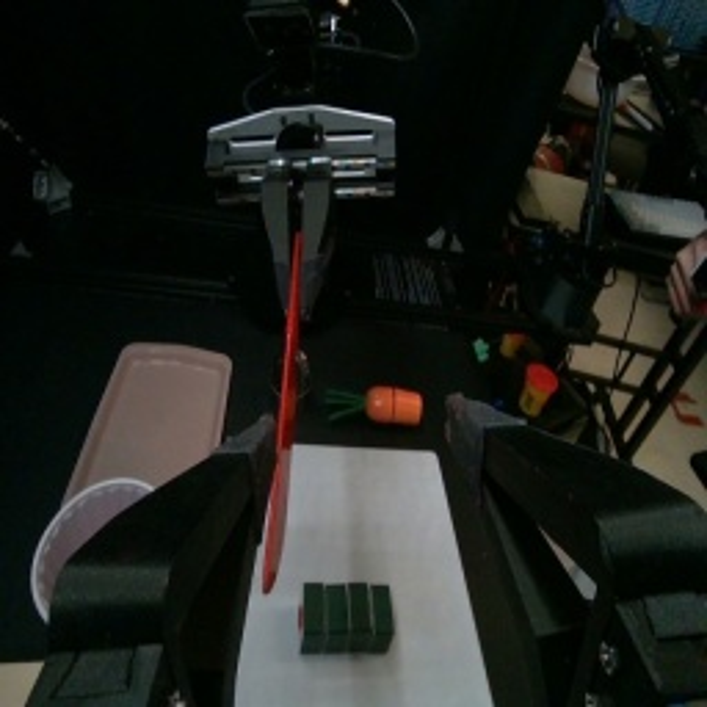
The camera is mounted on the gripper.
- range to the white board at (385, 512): 515 millimetres
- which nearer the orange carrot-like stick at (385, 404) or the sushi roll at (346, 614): The sushi roll
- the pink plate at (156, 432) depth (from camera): 509 millimetres
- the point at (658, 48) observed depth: 594 millimetres
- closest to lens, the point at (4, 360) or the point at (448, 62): The point at (4, 360)
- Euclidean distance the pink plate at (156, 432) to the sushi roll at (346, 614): 276 millimetres
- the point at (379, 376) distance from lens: 639 millimetres
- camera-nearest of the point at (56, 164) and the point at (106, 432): The point at (106, 432)
